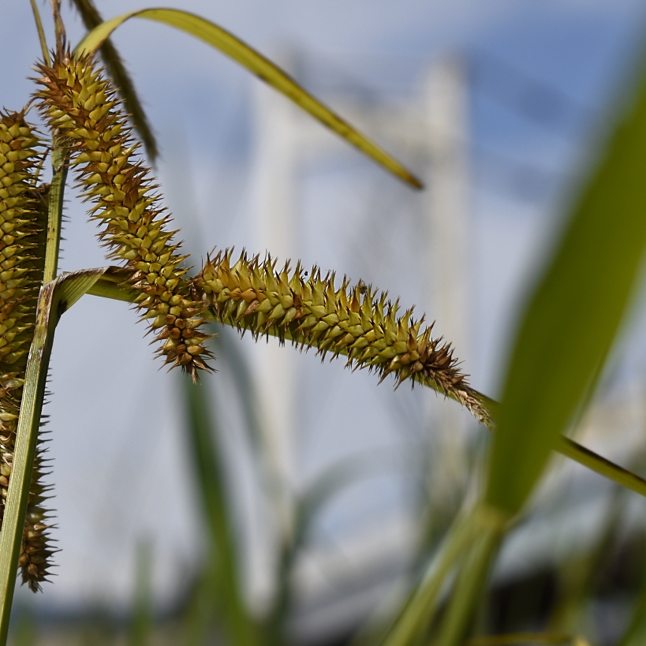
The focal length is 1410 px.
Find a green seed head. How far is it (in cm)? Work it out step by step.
Position in the image: (5, 308)
Opposite edges: (5, 111), (26, 578)
Size in the image = sqrt((26 - 5)^2 + (578 - 111)^2) = 467 px
Real size: about 5.3 cm
Depth = focal length * real size / size in the image = 1410 * 5.3 / 467 = 16.0 cm
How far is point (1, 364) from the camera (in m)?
0.160
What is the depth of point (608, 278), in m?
0.122
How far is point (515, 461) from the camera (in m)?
0.128
